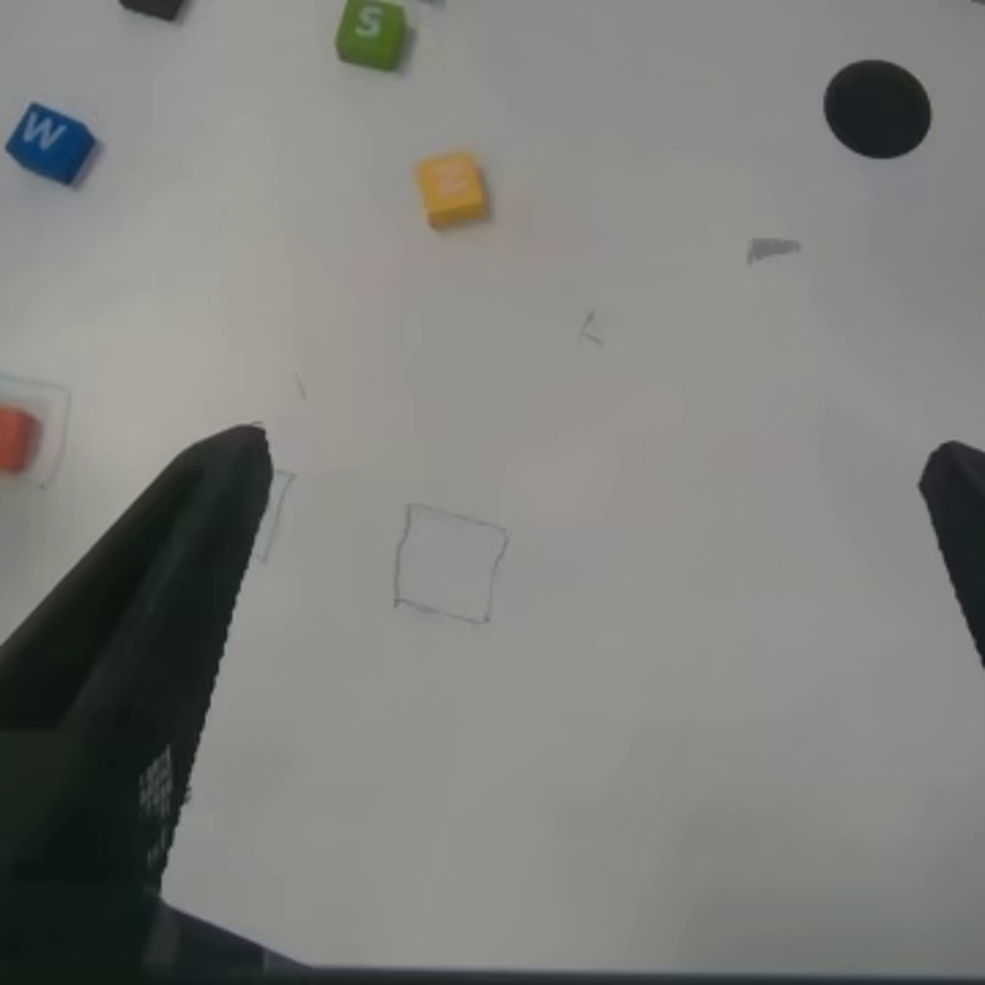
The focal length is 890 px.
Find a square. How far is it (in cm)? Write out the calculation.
Pixel: (452, 545)
Edges: (397, 552), (493, 575)
Size in the image = √((493 - 397)² + (575 - 552)²) = 99 px
Actual size ≈ 4.8 cm
Distance from the camera = focal length · actual size / size in the image = 890 · 4.8 / 99 = 43.2 cm
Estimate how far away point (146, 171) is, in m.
0.459
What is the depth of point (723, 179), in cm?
47.1
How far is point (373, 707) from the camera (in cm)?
41.9
